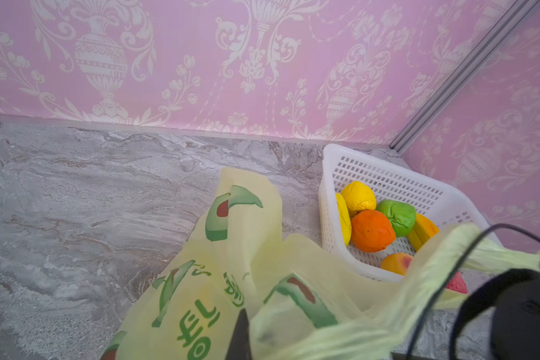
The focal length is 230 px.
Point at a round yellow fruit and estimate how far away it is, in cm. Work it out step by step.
Location: (358, 194)
Edges: (353, 182), (363, 210)
Span in pixels = √((363 - 353)² + (210 - 182)²) = 30 px
Actual span ≈ 5.7 cm
Depth = focal length · actual span / span in pixels = 230 · 5.7 / 30 = 43.7 cm
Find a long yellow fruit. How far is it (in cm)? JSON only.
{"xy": [425, 229], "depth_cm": 48.6}
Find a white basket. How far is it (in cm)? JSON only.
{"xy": [439, 201], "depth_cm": 53.1}
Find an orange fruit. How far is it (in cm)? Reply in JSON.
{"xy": [374, 236], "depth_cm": 42.0}
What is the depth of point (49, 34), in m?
0.376
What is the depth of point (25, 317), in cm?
26.0
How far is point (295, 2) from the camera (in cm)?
43.3
